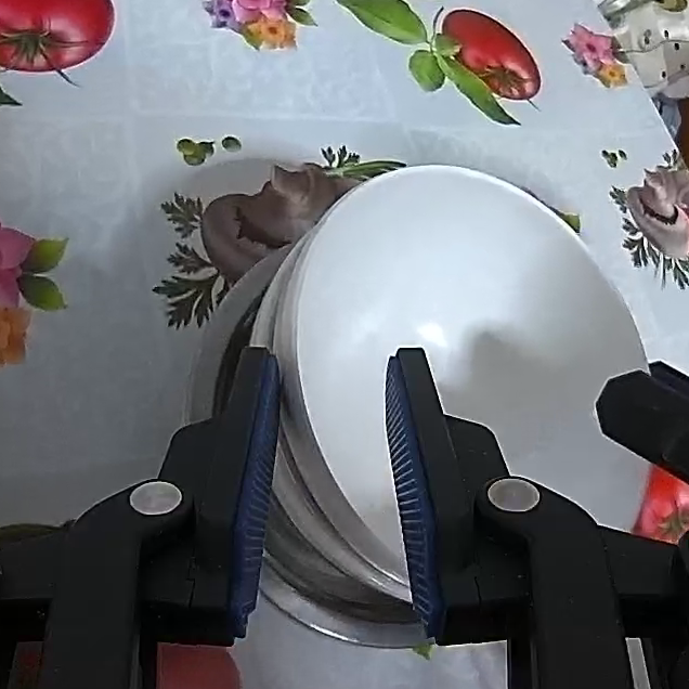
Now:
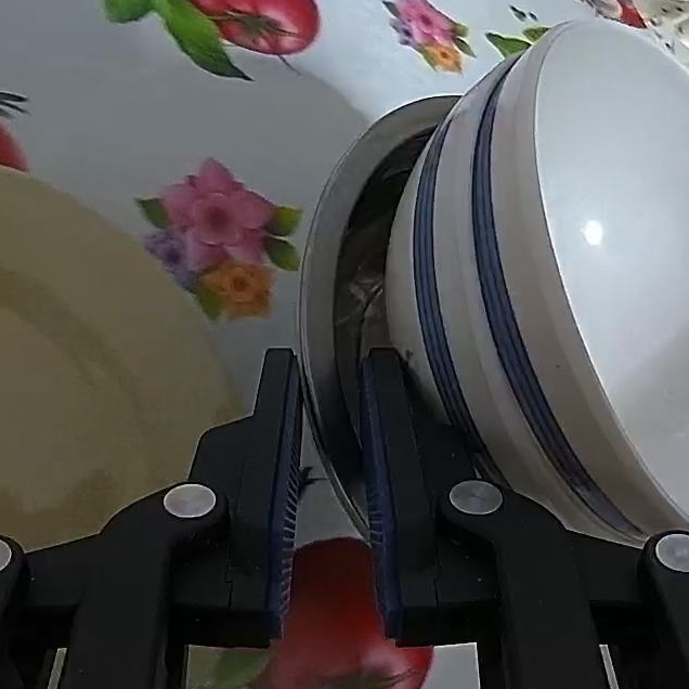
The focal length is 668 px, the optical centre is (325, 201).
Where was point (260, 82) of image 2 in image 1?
[31, 105]
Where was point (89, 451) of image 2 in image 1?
out of view
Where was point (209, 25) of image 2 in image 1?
out of view
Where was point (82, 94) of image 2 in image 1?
out of view
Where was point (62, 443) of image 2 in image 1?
out of view
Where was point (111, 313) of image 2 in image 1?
out of view
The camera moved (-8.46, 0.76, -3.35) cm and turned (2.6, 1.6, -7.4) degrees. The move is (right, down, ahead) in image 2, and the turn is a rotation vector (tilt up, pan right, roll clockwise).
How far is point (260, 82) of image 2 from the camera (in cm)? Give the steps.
Match in image 1: (31, 105)
Lens distortion: too large to triangulate
Estimated depth ~ 26.1 cm
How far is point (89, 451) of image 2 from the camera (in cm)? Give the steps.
Match in image 1: out of view, so can't triangulate
Estimated depth ~ 14.7 cm
